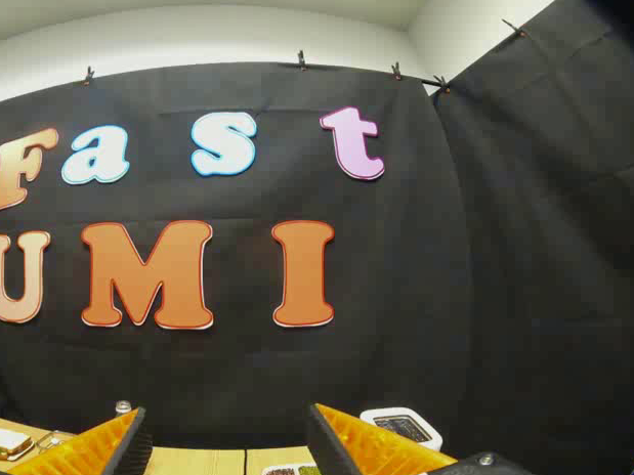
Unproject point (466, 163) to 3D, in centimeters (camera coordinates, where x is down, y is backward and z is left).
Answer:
(-30.2, -106.9, -55.1)

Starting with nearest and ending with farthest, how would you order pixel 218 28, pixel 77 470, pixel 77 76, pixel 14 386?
pixel 77 470, pixel 14 386, pixel 77 76, pixel 218 28

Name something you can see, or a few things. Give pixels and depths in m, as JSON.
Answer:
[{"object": "sandwich", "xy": [2, 442], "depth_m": 0.338}]

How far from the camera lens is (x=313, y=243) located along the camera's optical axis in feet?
2.99

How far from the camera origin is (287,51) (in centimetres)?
118.2

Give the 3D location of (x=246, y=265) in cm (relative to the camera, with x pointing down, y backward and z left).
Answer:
(8.4, -85.2, 18.5)

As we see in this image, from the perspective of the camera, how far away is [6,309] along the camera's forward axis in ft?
2.05

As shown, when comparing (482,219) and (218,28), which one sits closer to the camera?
(482,219)

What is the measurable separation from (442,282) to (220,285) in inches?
26.34

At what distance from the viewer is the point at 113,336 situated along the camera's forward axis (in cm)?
71.9

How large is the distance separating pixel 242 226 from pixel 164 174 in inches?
11.43

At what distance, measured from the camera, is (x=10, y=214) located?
2.296 ft

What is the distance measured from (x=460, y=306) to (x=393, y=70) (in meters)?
1.04

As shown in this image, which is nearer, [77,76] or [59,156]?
[59,156]

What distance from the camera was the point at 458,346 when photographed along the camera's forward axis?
3.093 ft

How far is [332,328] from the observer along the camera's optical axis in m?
0.87

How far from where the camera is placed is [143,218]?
0.81m

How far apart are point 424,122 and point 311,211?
2.053 feet
